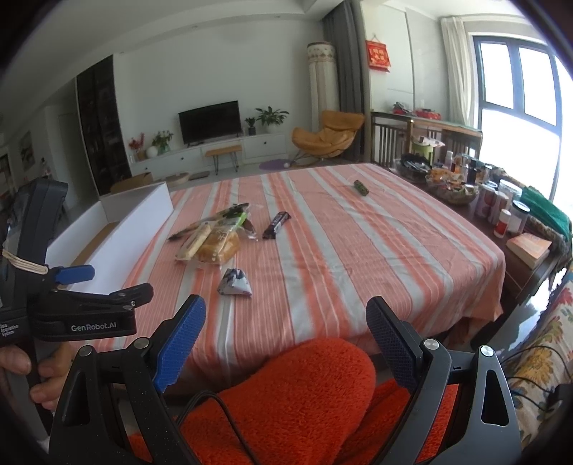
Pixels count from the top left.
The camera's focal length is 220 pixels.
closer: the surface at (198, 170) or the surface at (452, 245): The surface at (452, 245).
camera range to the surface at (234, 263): 40.8cm.
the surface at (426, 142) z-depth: 161.2cm.
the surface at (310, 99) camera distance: 276.8cm.
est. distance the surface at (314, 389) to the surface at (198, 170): 313.6cm.
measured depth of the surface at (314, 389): 17.7cm.
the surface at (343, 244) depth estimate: 42.7cm.
